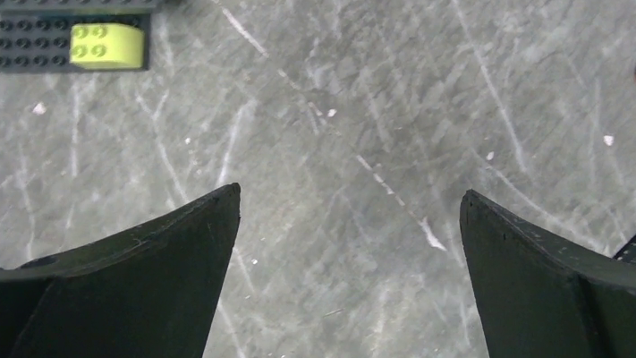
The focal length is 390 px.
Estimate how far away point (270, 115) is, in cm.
33.9
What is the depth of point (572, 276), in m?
0.070
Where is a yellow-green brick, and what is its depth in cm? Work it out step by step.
Pixel: (106, 43)
Edge pixels: (107, 23), (107, 69)
Size in the image = 69 - 23 = 46 px
Actual size ≈ 3.7 cm
Distance = focal length · actual size / size in the image = 390 · 3.7 / 46 = 31.4 cm
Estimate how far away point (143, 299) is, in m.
0.085
